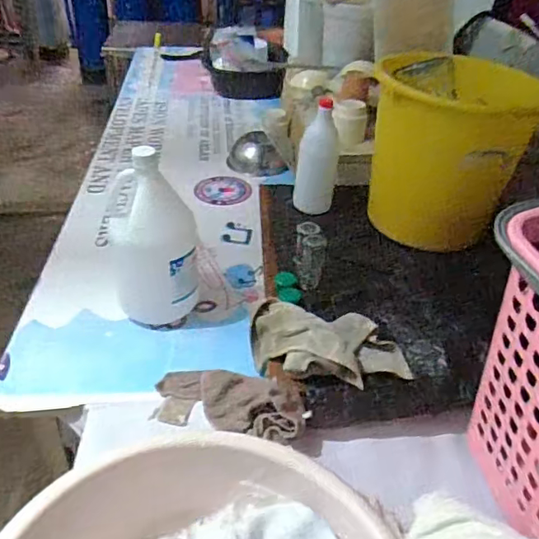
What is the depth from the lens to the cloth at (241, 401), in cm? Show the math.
Edge pixels: (156, 389), (311, 413)
True size across the line of sight ~ 23.9 cm
Apparent size = sqrt((311 - 156)**2 + (413 - 389)**2) = 157 px
Focal length ~ 530 px
Distance from the camera = focal length * true size / apparent size = 530 * 23.9 / 157 = 80.7 cm
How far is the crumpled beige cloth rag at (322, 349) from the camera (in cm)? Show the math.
Edge pixels: (250, 339), (408, 363)
True size across the line of sight ~ 25.3 cm
Apparent size = sqrt((408 - 250)**2 + (363 - 339)**2) = 160 px
Distance from the camera = focal length * true size / apparent size = 530 * 25.3 / 160 = 83.8 cm
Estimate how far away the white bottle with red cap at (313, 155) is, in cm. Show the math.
Edge pixels: (325, 96), (311, 214)
True size across the line of sight ~ 26.1 cm
Apparent size = sqrt((325 - 311)**2 + (214 - 96)**2) = 119 px
Distance from the camera = focal length * true size / apparent size = 530 * 26.1 / 119 = 116.2 cm
